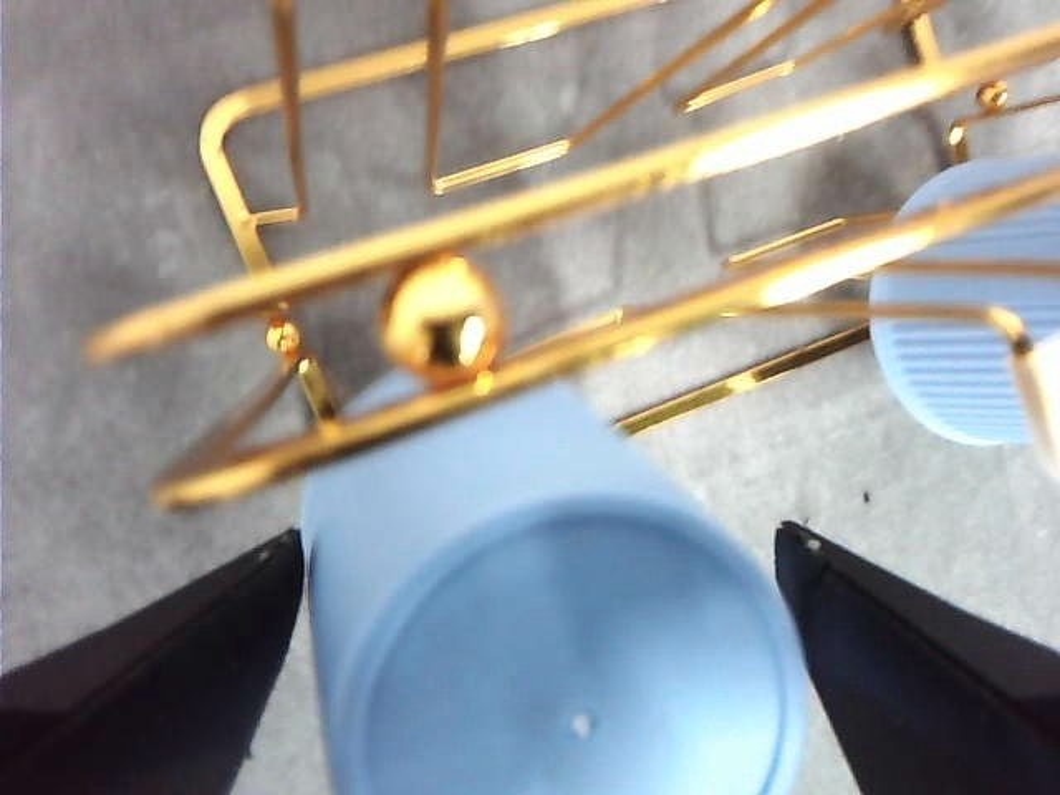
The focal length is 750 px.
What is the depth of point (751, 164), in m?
0.250
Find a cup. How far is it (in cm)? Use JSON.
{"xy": [547, 646], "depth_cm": 9.5}
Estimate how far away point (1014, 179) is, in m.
0.199
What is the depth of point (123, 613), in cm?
21.6
